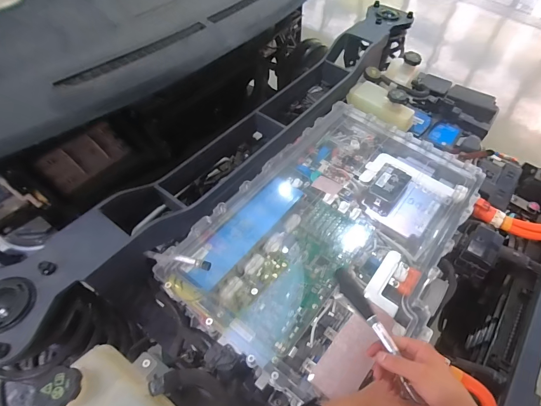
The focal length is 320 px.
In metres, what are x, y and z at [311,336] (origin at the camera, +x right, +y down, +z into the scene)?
(0.073, 0.235, 0.540)

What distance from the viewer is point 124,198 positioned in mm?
622

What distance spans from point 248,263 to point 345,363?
10.61 inches

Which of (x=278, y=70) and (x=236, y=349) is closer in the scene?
(x=236, y=349)

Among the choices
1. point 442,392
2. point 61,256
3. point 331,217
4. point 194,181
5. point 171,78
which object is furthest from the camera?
point 194,181

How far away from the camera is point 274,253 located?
0.636 meters

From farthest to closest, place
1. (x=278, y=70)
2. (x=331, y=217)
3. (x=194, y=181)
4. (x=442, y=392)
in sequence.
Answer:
1. (x=278, y=70)
2. (x=194, y=181)
3. (x=331, y=217)
4. (x=442, y=392)

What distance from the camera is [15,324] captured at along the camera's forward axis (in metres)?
0.463

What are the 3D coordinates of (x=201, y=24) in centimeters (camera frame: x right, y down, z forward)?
(-13.5, -35.6, 67.8)

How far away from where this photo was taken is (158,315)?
28.70 inches

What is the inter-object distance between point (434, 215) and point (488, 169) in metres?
0.329

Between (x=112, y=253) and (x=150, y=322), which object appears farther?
(x=150, y=322)

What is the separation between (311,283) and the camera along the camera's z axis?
0.595 m

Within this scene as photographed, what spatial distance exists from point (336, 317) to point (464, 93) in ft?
2.860

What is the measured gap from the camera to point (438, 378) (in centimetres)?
33.2

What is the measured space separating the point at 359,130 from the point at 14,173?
75.9 cm

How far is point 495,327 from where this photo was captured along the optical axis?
25.64 inches

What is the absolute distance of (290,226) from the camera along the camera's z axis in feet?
2.440

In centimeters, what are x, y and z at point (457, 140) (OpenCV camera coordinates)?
(56.5, -19.0, 92.3)

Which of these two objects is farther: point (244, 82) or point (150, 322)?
point (244, 82)

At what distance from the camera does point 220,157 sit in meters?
0.821

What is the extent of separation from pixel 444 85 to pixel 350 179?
23.69 inches

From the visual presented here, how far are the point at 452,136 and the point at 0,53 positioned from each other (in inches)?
41.37
